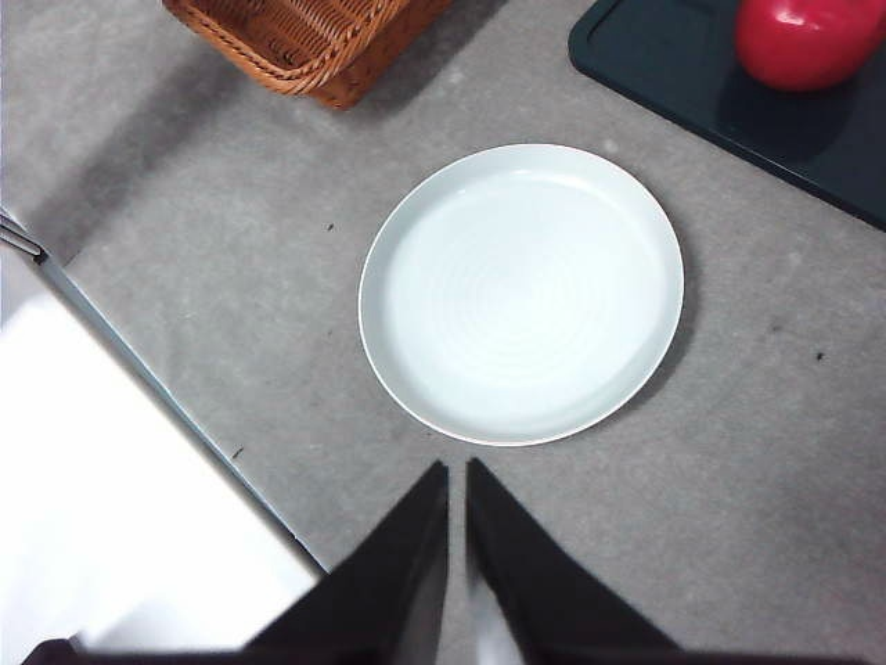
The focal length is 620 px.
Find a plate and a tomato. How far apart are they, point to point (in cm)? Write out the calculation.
Plate: pixel (523, 290), depth ≈ 36.8 cm
Tomato: pixel (806, 38), depth ≈ 31.7 cm
Offset across the image ≈ 18.5 cm
Depth offset = 36.8 - 31.7 = 5.1 cm
Straight-line distance = sqrt(offset across the image^2 + depth offset^2) = sqrt(18.5^2 + 5.1^2) = 19.2 cm
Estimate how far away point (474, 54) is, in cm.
44.2
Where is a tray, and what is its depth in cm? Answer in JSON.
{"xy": [692, 71], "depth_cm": 38.6}
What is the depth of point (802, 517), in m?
0.296
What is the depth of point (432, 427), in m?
0.342
